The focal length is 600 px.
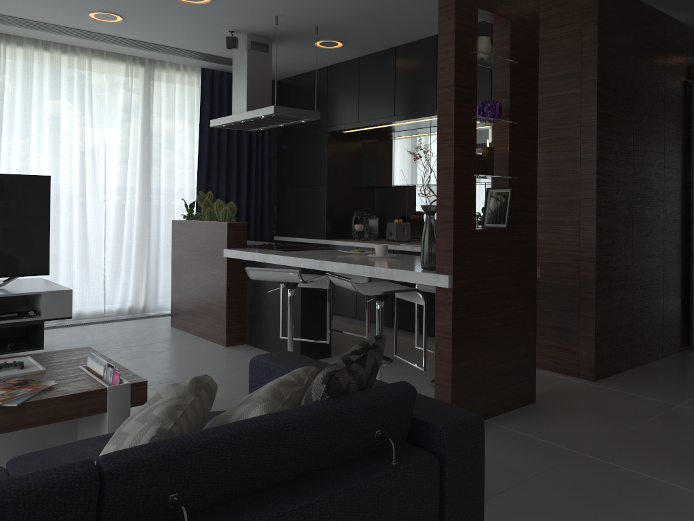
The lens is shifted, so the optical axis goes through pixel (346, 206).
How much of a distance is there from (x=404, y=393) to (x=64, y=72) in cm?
516

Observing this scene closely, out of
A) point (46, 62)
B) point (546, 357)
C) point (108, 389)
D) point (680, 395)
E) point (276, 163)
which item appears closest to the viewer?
point (108, 389)

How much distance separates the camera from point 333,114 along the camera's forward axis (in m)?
6.09

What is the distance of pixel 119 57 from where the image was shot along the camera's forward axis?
5846 mm

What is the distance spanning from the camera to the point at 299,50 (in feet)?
18.3

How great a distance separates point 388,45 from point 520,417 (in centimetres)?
346

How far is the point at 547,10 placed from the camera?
4066mm

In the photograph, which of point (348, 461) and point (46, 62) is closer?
point (348, 461)

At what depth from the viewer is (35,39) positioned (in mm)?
5388

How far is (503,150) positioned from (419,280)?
2.79 ft

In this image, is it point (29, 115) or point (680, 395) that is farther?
point (29, 115)

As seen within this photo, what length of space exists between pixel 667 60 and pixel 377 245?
263cm

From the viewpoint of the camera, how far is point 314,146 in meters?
6.32

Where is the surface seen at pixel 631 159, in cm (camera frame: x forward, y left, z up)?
(410, -195, 32)

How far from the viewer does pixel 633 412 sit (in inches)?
126

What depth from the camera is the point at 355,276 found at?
409cm

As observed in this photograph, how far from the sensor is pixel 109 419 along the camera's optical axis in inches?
95.4

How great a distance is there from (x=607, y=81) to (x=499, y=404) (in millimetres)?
2179

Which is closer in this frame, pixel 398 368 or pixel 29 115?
pixel 398 368

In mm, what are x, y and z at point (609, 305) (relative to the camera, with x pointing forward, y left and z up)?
(3905, -1713, -642)

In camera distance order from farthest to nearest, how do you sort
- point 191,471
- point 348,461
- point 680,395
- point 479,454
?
point 680,395, point 479,454, point 348,461, point 191,471

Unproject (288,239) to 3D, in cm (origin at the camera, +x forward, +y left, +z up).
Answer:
(663, 65, -36)

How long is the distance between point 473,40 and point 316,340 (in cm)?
216
